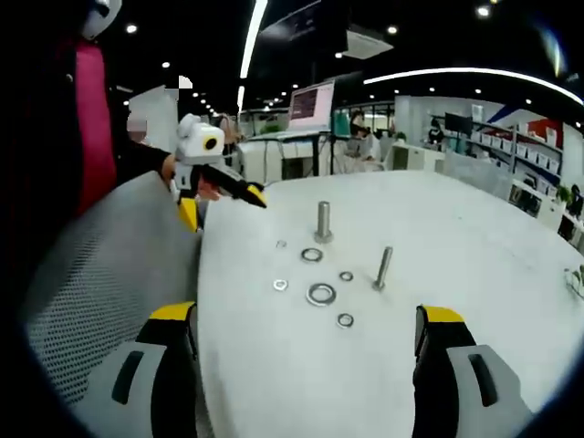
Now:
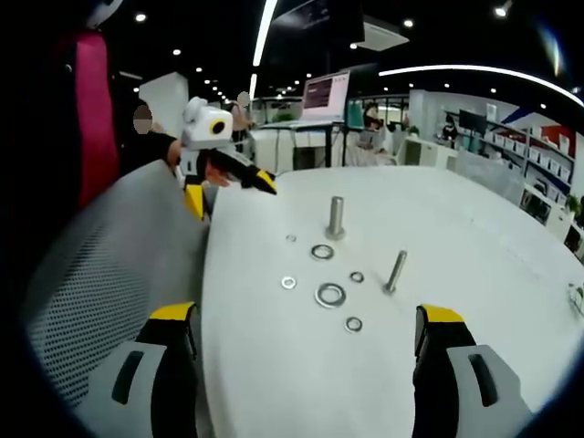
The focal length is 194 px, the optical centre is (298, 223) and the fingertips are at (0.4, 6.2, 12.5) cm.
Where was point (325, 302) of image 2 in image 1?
[316, 301]
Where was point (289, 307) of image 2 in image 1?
[282, 307]
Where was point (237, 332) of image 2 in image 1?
[233, 333]
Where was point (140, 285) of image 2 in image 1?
[138, 289]
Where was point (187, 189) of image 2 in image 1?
[181, 202]
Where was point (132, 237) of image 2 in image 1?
[130, 245]
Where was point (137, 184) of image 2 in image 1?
[133, 194]
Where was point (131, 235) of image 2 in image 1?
[129, 243]
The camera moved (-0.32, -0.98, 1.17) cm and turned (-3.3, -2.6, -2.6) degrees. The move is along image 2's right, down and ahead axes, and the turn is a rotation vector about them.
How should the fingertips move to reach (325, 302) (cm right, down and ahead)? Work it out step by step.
Match in image 1: (316, 301)
Lens distortion: too large to triangulate
Depth by eye ~ 20.4 cm
Right of the camera ~ 3.0 cm
Down from the camera ~ 8.9 cm
From the fingertips = (right, down, depth) - fingertips = (3.0, 8.9, 20.4) - (0.4, 6.2, 12.5) = (2.6, 2.7, 7.9) cm
Is that point where the fingertips would close? no
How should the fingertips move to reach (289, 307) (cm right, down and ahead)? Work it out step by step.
Match in image 1: (282, 307)
Lens distortion: small
Corrected for the turn = (282, 307) rotated by (3.3, 2.6, 2.6) degrees = (288, 293)
Shift in y = 293 - 307 = -14 px
Pixels from centre = 293 - 223 = 70 px
Depth = (focal length * move down - pixels from centre * move ahead) / shift = (194 * (-0.98) - 70 * 1.17) / (-14) = (-190.12 - 81.9) / (-14) = -272.02 / (-14) = 19.4 cm
Right of the camera ~ -0.9 cm
Down from the camera ~ 9.0 cm
From the fingertips = (right, down, depth) - fingertips = (-0.9, 9.0, 19.4) - (0.4, 6.2, 12.5) = (-1.3, 2.8, 6.9) cm
Is that point where the fingertips would close? no
